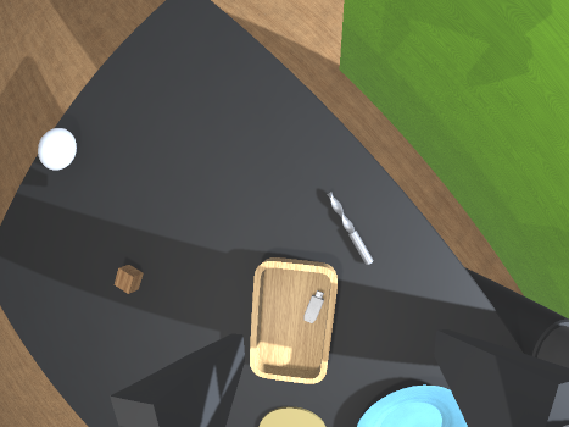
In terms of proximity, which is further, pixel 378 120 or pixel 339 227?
pixel 378 120

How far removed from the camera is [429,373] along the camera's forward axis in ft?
1.102

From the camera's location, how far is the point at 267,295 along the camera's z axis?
357mm

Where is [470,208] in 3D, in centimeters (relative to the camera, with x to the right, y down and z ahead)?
(68.4, -3.0, 106.7)

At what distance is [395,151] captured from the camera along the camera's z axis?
118.0cm

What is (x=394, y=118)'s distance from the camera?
3.676 ft

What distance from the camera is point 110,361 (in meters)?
0.396

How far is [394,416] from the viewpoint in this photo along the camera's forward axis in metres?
0.339

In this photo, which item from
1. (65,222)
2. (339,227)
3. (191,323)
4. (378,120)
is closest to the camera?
(339,227)

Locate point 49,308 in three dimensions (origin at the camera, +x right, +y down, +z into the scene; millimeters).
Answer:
(-376, 138, 410)

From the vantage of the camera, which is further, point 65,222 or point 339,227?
point 65,222

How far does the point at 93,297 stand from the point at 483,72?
752 millimetres

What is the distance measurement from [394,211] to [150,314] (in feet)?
1.056

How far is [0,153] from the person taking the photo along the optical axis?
4.834 feet

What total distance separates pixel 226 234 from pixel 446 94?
632mm

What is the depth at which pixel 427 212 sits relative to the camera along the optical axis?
116.8cm

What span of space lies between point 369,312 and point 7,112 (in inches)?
89.27
